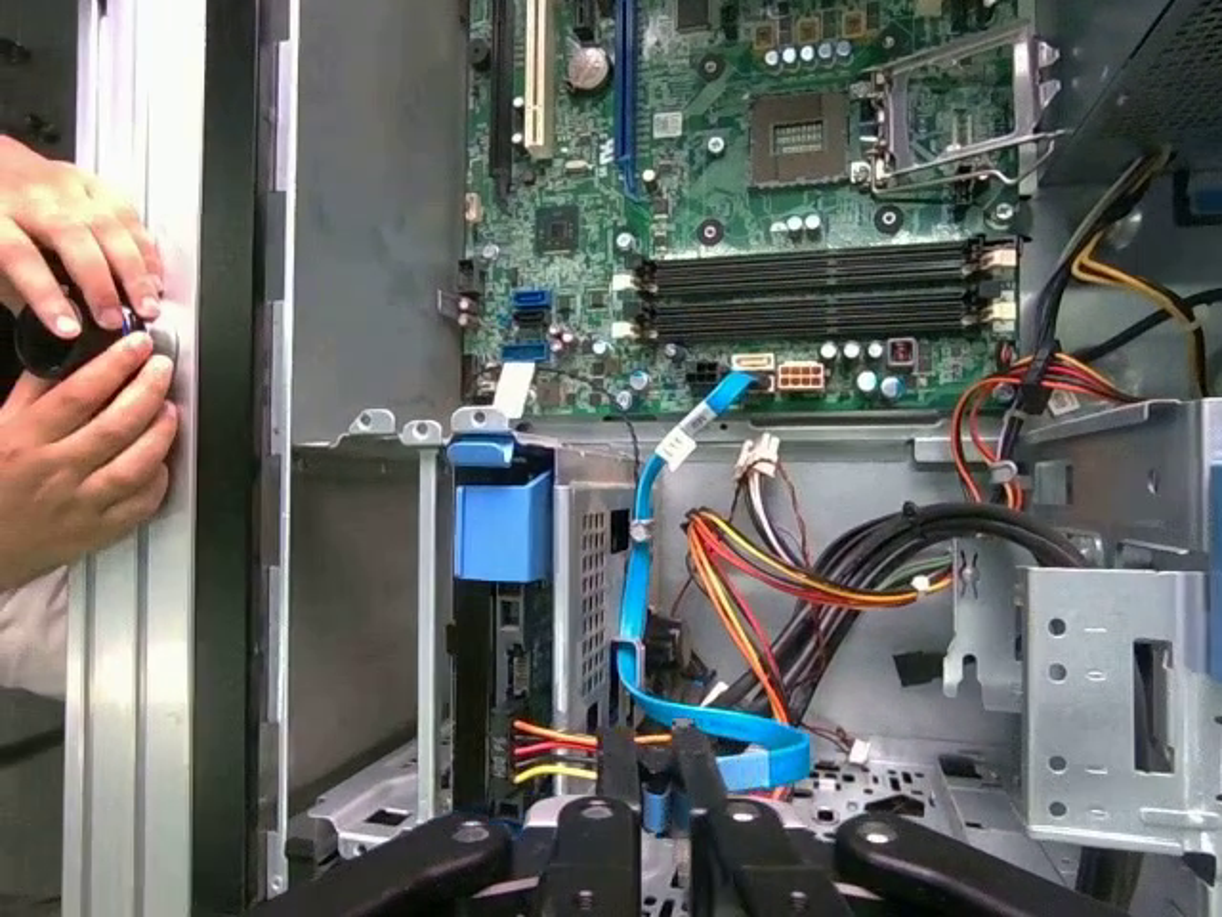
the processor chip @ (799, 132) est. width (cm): 4.1
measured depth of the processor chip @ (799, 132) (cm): 32.8
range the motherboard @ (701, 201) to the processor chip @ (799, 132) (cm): 5.0
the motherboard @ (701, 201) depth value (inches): 13.4
